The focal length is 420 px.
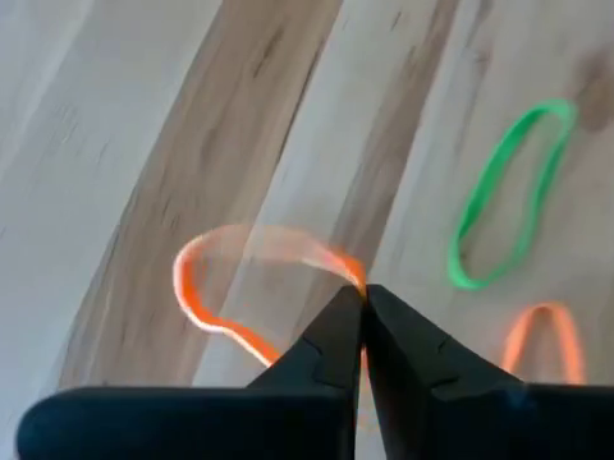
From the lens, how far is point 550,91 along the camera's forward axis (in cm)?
15.9

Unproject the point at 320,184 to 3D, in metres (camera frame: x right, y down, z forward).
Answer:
(0.005, -0.016, 0.149)

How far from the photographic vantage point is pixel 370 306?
0.297 ft

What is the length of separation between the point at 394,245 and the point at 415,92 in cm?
6.0

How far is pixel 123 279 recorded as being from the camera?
0.142 meters

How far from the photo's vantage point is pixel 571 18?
165 millimetres

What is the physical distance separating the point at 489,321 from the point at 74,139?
16.0 centimetres

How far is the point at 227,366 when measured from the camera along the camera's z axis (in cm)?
13.7

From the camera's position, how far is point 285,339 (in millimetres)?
139

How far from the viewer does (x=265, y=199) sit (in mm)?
148

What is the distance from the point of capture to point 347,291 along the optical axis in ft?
0.328

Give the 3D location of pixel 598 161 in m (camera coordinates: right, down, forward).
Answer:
(0.113, -0.027, 0.154)

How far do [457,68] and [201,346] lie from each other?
140mm

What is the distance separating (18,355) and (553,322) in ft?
0.593

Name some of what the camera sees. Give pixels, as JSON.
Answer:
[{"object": "orange band", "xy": [223, 275]}]
